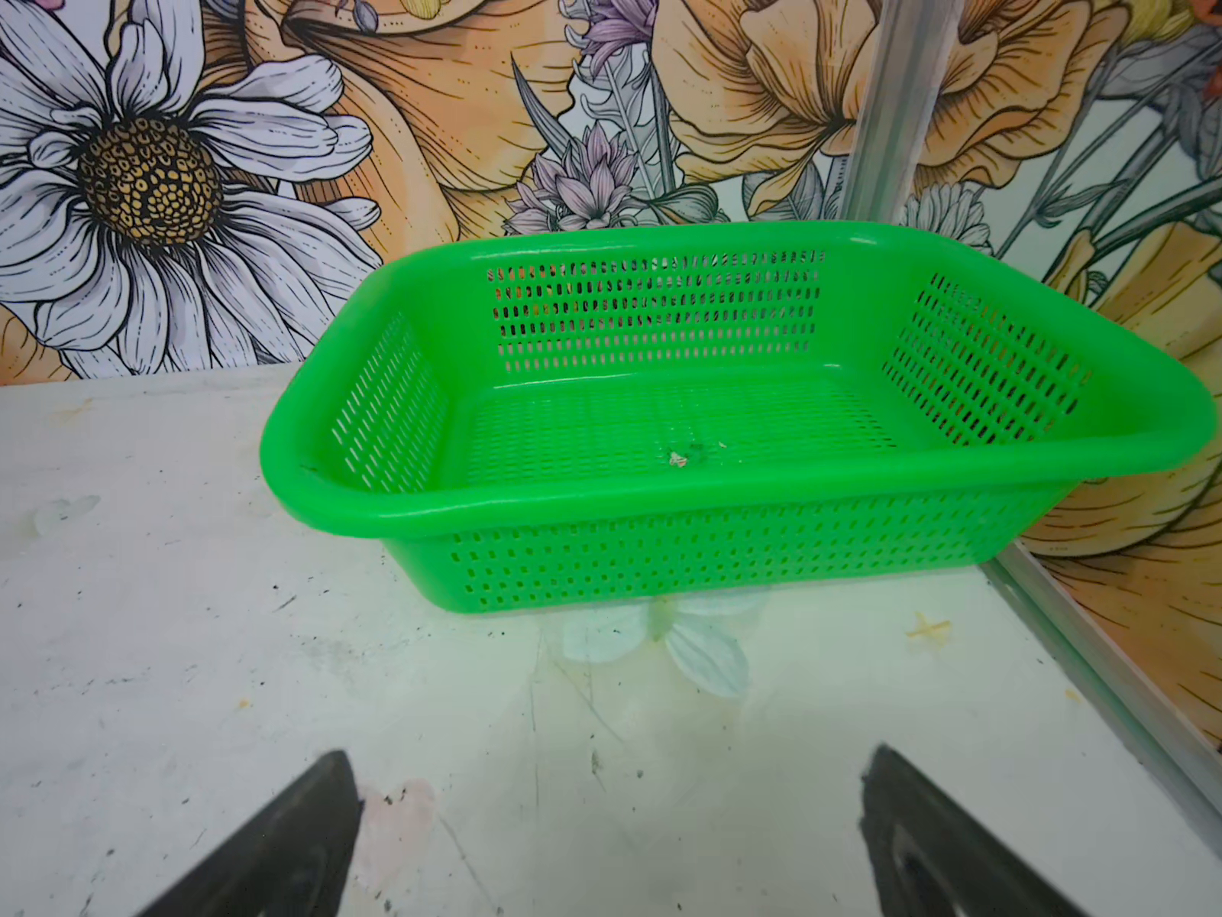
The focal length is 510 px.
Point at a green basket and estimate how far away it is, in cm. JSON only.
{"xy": [605, 415], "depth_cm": 36.3}
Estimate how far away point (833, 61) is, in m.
0.390
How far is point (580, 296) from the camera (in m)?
0.369
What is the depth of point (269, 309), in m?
0.451
